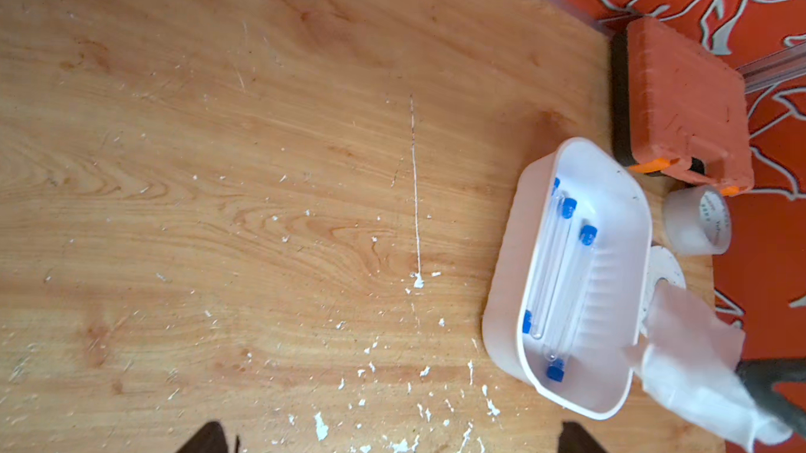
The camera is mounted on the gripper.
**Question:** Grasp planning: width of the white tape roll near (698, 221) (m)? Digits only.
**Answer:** 0.096

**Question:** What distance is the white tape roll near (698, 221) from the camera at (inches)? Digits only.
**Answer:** 21.6

